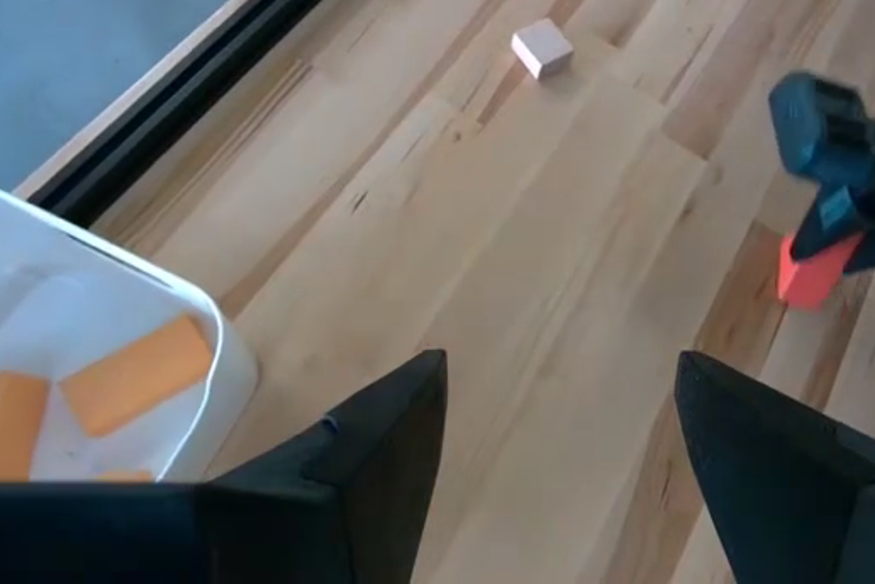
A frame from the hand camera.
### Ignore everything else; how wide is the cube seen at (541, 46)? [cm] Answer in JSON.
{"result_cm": 3.1}

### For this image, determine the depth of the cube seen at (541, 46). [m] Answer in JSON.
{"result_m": 0.363}

